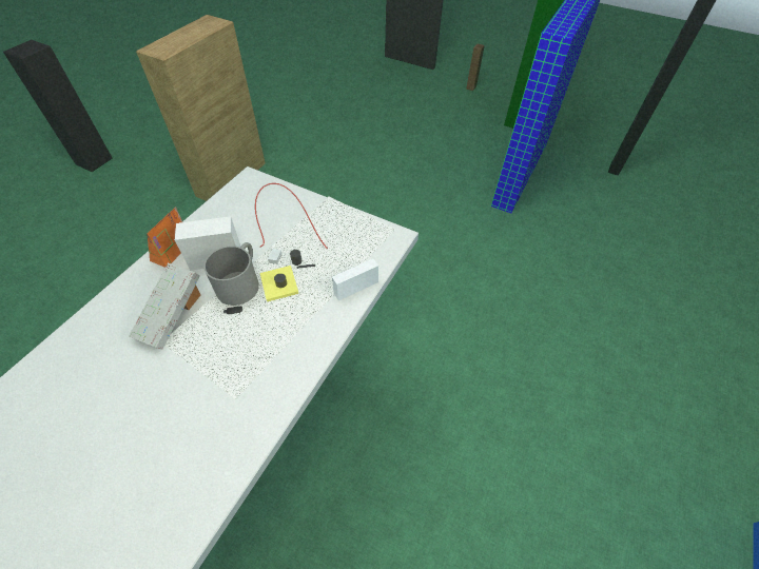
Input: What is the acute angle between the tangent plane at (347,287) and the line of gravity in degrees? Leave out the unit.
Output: 0
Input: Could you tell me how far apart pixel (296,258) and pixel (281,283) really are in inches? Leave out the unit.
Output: 2.9
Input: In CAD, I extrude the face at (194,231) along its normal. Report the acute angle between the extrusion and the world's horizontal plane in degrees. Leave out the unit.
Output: 89
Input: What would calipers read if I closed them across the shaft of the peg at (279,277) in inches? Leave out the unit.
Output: 1.0
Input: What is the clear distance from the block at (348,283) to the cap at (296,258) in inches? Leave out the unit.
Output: 4.4
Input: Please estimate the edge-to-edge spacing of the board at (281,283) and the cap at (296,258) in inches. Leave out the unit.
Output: 0.4
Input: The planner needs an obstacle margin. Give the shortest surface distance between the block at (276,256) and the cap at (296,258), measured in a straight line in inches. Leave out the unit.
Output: 1.1
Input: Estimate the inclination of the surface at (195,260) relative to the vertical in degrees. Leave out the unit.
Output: 0
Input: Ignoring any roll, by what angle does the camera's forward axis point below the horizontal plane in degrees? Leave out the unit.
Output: 52
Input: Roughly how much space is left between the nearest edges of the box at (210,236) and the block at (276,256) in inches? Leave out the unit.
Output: 2.3
